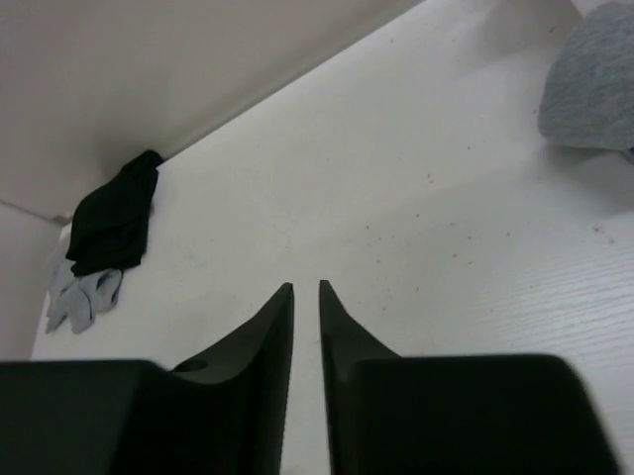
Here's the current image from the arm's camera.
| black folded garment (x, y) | (114, 213) |
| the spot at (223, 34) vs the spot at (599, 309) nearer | the spot at (599, 309) |
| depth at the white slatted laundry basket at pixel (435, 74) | white slatted laundry basket not visible |
